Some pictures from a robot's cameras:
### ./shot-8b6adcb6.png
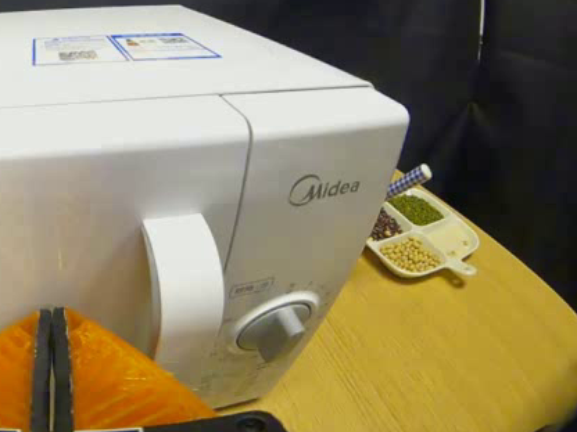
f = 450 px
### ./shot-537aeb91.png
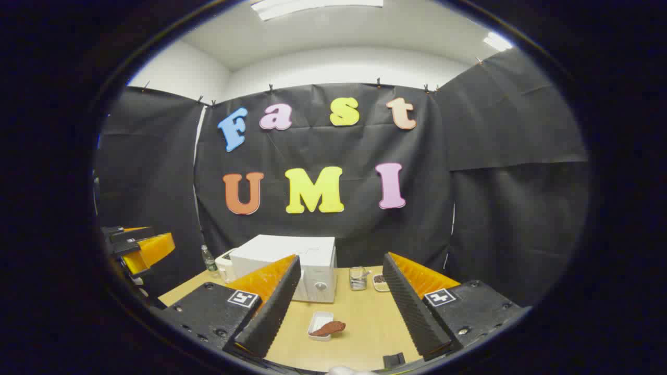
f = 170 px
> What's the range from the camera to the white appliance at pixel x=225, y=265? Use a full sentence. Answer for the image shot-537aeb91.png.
The white appliance at pixel x=225, y=265 appears at a camera distance of 54.7 cm.
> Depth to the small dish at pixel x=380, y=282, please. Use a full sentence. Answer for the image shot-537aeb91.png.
The small dish at pixel x=380, y=282 is at a depth of 68.2 cm.
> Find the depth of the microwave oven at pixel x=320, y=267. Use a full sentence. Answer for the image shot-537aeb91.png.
Along the camera's viewing axis, the microwave oven at pixel x=320, y=267 is 51.6 cm out.
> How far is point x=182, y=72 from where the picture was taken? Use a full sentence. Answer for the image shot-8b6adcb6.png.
The distance from the camera to point x=182, y=72 is 15.8 cm.
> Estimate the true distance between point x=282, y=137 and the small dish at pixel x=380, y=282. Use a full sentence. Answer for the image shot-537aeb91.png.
The small dish at pixel x=380, y=282 lies at a distance from point x=282, y=137 of about 112.7 cm.
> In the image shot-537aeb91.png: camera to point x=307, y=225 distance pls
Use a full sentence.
From the look of it, point x=307, y=225 is 102.3 cm from the camera.
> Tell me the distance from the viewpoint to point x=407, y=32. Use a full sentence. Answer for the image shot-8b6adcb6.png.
Point x=407, y=32 lies at roughly 71.4 cm from the camera.
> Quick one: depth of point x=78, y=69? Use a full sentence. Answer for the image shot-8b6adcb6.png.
Along the camera's viewing axis, point x=78, y=69 is 14.4 cm out.
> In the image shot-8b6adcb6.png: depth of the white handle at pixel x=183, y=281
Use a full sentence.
The distance from the camera to the white handle at pixel x=183, y=281 comes out to 12.7 cm.
